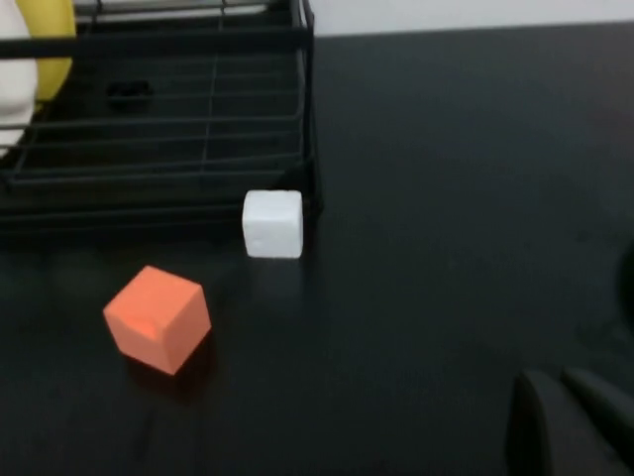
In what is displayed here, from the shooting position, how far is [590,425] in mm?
94

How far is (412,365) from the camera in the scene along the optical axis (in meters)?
0.334

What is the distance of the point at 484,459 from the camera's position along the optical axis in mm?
300

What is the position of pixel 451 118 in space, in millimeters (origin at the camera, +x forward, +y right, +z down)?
(507, 114, -111)

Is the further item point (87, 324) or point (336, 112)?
point (336, 112)

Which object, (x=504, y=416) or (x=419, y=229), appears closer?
(x=504, y=416)

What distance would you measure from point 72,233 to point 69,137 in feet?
0.385

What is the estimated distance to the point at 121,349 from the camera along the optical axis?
0.340 metres

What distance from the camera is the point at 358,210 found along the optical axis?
16.69 inches

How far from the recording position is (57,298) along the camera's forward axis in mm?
361

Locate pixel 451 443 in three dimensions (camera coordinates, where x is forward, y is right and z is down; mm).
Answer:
(303, 68, 97)

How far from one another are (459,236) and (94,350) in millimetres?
240

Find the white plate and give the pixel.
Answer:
[13, 89]

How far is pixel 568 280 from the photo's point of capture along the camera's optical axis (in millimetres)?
381

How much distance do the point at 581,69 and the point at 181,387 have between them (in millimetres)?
468

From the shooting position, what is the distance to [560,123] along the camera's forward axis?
0.503 meters

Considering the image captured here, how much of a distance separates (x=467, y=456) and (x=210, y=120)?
306 millimetres

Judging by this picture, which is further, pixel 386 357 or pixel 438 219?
pixel 438 219
